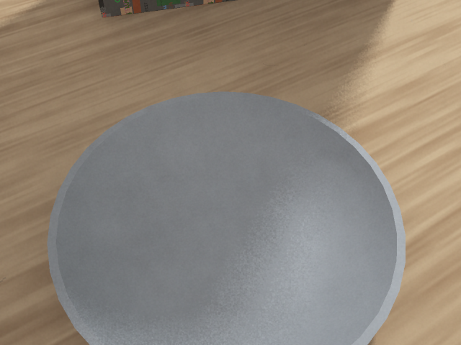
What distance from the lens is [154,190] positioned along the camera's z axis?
0.203 meters

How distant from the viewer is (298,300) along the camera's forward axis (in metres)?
0.176

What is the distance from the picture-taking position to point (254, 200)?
203 mm

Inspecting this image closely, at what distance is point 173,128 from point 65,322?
0.090m

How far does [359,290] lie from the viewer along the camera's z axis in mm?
169

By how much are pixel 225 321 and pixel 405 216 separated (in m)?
0.090

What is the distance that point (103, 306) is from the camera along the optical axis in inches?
6.40

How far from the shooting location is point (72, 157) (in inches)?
8.66

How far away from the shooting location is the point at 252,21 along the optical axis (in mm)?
286

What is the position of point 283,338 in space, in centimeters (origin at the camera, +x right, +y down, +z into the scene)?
(1.8, 5.7, 16.4)

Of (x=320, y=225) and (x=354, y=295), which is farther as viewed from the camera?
(x=320, y=225)

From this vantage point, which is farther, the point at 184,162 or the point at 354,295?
the point at 184,162

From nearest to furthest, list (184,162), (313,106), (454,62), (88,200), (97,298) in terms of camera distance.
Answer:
(97,298)
(88,200)
(184,162)
(313,106)
(454,62)

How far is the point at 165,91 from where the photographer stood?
24.8cm

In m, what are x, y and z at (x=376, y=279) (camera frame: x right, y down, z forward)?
(0.051, 0.037, 0.167)

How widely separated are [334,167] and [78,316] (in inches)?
4.52

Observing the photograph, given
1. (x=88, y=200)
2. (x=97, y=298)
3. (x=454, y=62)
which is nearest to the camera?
(x=97, y=298)

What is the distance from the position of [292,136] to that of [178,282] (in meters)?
0.080

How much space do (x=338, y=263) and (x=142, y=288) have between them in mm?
74

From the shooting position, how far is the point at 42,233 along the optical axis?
0.195 m

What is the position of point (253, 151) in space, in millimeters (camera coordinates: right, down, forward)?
(10, -9, 214)

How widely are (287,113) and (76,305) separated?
0.116 m

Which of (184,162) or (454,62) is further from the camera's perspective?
(454,62)
